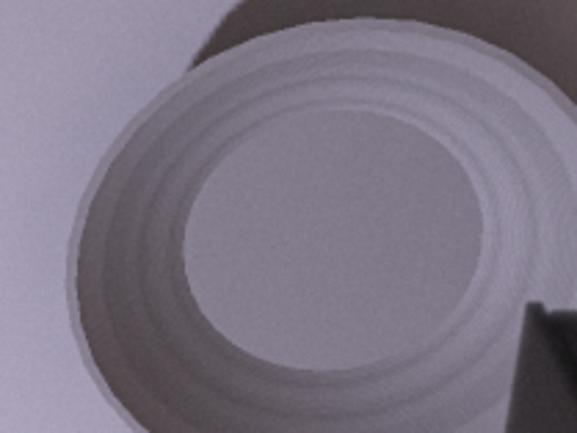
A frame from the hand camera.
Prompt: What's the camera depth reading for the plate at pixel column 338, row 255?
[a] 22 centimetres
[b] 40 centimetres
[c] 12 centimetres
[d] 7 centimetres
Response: b

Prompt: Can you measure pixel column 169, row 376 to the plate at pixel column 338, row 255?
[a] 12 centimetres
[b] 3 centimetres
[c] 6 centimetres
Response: c

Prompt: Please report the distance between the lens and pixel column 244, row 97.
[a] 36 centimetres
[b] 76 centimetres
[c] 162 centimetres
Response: a

